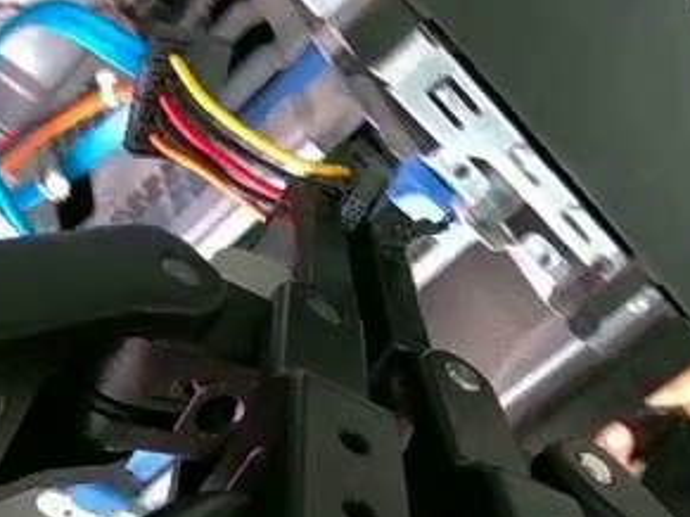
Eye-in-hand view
The camera sees the spot at x=646, y=198 at a depth of 19.8 centimetres.
The camera is separated from the spot at x=681, y=482 by 73.2 centimetres.
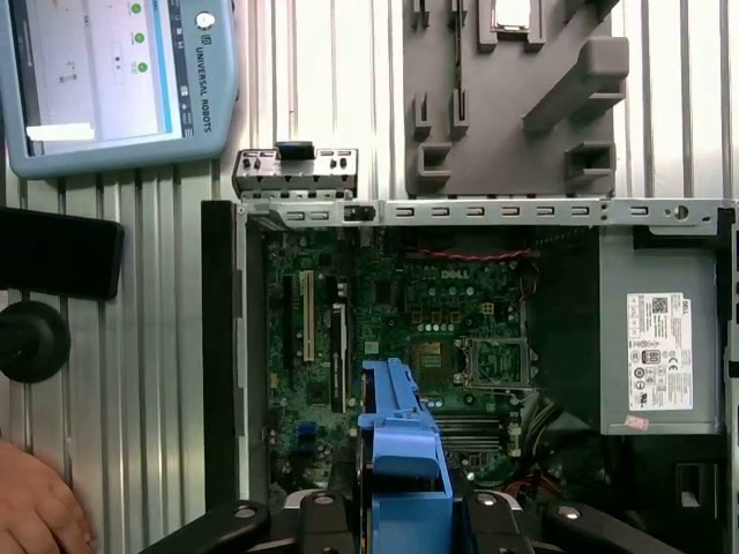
The camera sees the spot at x=102, y=466 at a depth of 46.3 centimetres.
The camera is separated from the spot at x=654, y=27 by 45.7 centimetres.
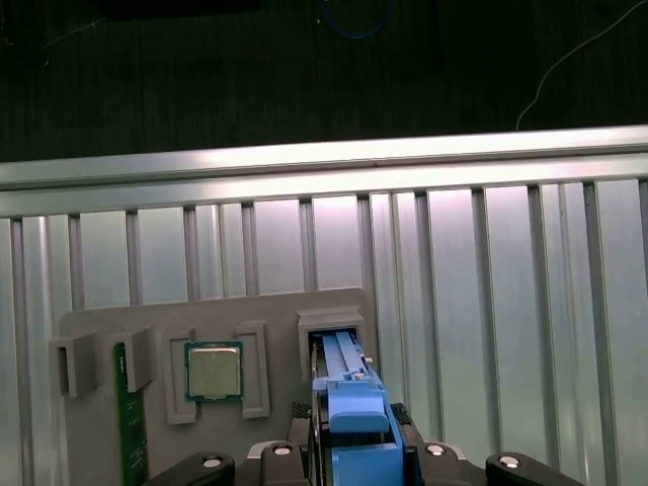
The camera sees the spot at x=150, y=114 at a depth of 109.7 centimetres.
The camera is separated from the spot at x=252, y=204 by 27.3 centimetres.
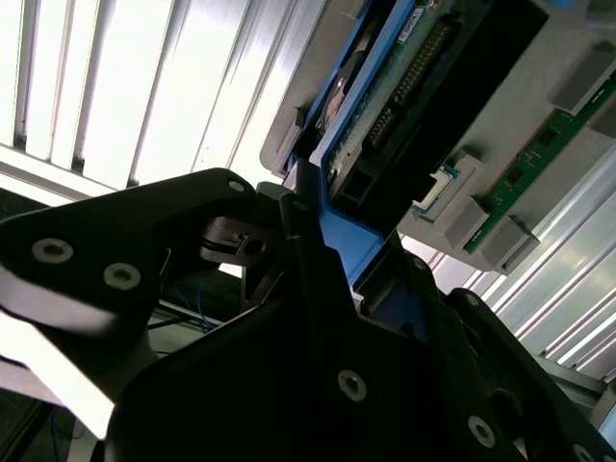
The camera sees the spot at x=465, y=45 at a depth of 9.1 centimetres.
The camera is separated from the spot at x=369, y=276 by 12.8 centimetres.
